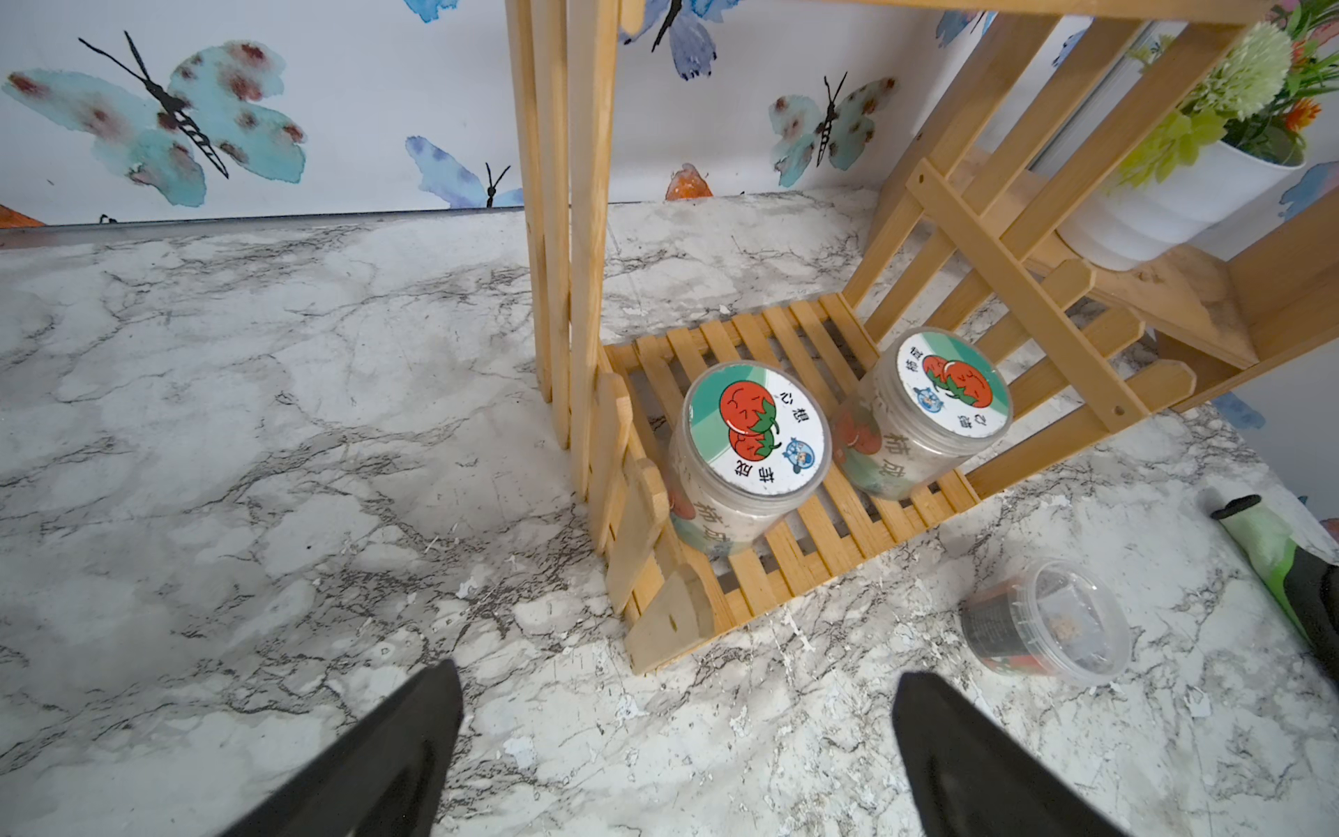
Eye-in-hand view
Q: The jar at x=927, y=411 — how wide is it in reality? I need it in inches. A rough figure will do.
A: 3 inches
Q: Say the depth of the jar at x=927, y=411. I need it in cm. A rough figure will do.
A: 28 centimetres
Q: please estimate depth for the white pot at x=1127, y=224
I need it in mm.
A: 408 millimetres
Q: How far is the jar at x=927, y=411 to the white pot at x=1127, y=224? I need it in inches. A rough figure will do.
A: 13 inches
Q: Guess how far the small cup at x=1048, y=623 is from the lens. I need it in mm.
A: 288 millimetres
